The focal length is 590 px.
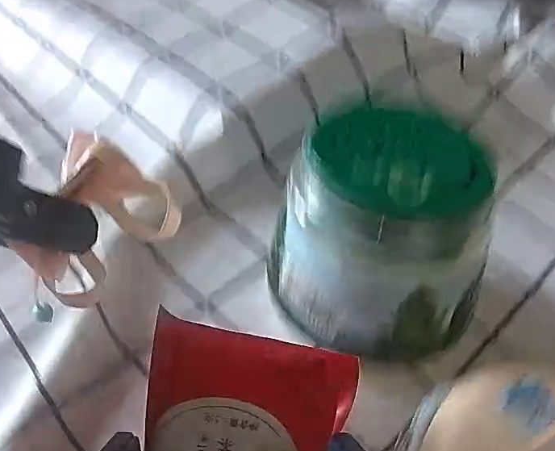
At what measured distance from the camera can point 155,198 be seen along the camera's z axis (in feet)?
0.708

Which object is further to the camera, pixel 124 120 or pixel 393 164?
pixel 124 120

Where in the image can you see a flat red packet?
[231,406]

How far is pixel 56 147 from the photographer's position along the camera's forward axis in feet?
1.023

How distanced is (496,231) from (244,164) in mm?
127

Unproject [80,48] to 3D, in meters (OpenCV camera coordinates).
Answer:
(-0.117, -0.111, 0.343)

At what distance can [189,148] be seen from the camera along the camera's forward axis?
284 millimetres

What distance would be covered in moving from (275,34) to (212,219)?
0.114 m

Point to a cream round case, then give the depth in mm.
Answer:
(530, 446), 157 mm

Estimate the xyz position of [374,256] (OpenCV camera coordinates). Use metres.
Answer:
(0.029, 0.009, 0.178)

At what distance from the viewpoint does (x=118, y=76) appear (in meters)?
0.324

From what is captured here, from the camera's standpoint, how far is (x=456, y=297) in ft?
0.622

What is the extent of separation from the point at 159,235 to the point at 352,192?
7.3cm

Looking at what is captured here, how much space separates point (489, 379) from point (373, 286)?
0.049 m

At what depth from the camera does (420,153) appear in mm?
187

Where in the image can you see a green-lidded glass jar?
(385,252)

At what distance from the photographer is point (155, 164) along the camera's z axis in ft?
0.937

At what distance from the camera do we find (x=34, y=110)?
0.336 metres

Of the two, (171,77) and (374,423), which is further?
(171,77)

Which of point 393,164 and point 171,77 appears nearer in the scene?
point 393,164
